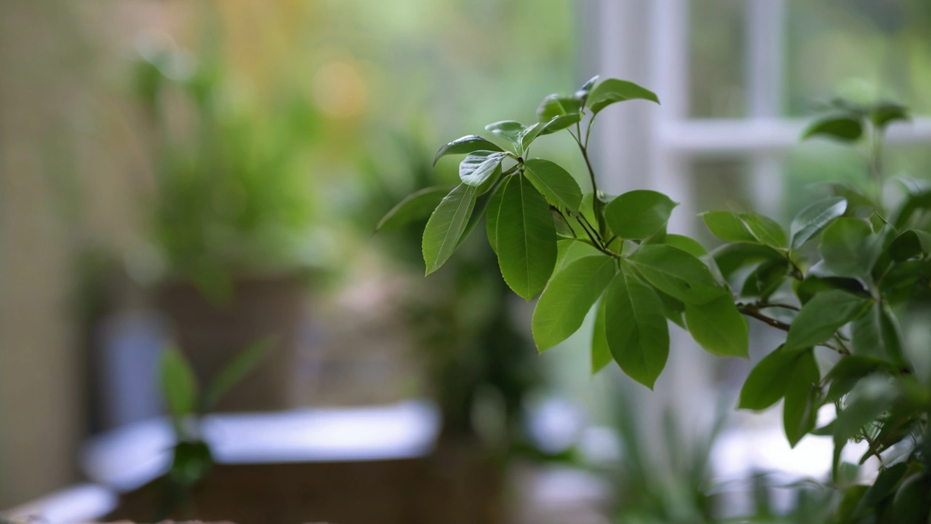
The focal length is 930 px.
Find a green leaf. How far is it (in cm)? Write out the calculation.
Pixel: (525, 238)
Opposite edges: (521, 176), (529, 299)
Apparent size = sqrt((529 - 521)^2 + (299 - 176)^2) = 123 px
Physical size ≈ 6.6 cm
Distance = focal length * physical size / apparent size = 930 * 6.6 / 123 = 49.9 cm
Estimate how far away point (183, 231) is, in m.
1.801
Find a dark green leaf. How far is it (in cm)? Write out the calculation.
Pixel: (636, 328)
Opposite edges: (622, 265), (651, 388)
Apparent size = sqrt((651 - 622)^2 + (388 - 265)^2) = 126 px
Physical size ≈ 7.1 cm
Distance = focal length * physical size / apparent size = 930 * 7.1 / 126 = 52.4 cm
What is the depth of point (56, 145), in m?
1.769
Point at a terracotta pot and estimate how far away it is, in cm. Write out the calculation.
Pixel: (238, 333)
Opposite edges: (164, 284), (292, 368)
Apparent size = sqrt((292 - 164)^2 + (368 - 284)^2) = 153 px
Physical size ≈ 29.0 cm
Distance = focal length * physical size / apparent size = 930 * 29.0 / 153 = 176.3 cm
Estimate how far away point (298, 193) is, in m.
1.938
